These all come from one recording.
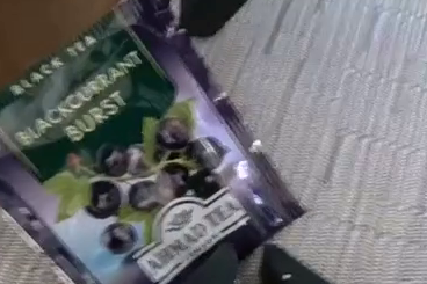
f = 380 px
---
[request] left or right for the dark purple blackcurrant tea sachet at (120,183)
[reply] left
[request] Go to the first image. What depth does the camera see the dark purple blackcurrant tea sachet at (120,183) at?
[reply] 4.0 inches
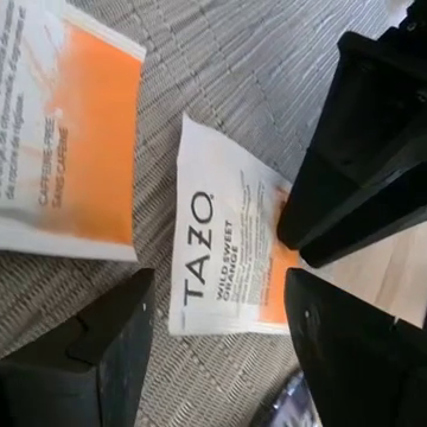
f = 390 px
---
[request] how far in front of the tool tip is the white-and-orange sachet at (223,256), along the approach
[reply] 1.0 inches
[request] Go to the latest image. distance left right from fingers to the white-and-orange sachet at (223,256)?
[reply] right: 0.3 inches
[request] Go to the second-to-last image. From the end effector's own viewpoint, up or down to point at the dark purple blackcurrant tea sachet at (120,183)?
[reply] up
